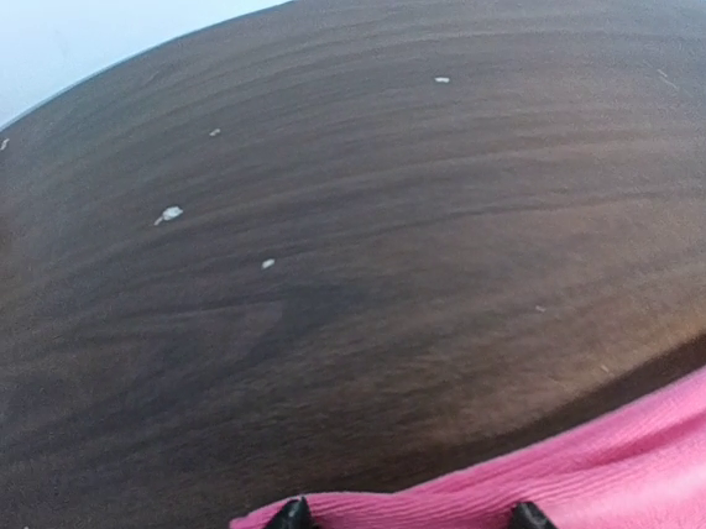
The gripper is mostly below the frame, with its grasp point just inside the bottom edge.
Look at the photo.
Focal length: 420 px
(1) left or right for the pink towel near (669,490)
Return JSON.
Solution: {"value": "right"}
